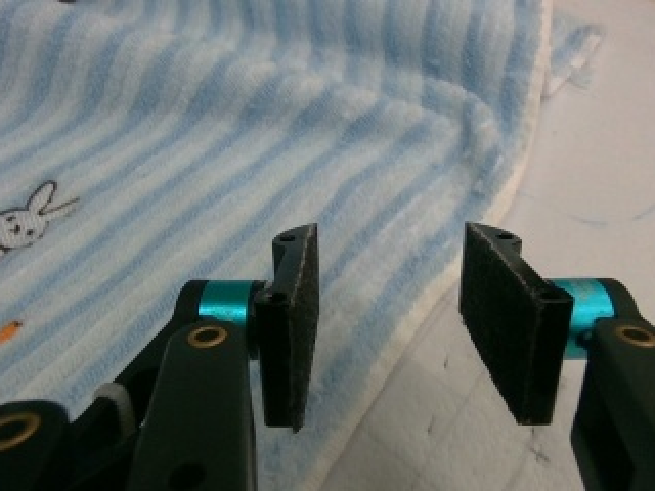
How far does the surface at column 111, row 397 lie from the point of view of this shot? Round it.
6 centimeters.
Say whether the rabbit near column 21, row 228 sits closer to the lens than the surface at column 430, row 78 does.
Yes.
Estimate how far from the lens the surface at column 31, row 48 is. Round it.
21 centimeters.
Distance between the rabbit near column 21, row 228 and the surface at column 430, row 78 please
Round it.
18 centimeters.
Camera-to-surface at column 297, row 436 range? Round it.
12 centimeters.
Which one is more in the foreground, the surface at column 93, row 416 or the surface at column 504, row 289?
The surface at column 93, row 416.
